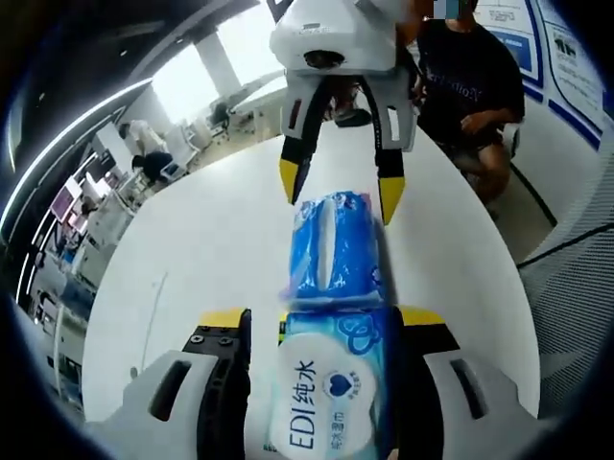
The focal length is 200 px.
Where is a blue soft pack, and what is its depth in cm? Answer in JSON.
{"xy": [338, 220], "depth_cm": 19.5}
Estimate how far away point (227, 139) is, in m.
3.544
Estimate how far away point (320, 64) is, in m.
0.091
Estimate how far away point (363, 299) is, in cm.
14.4
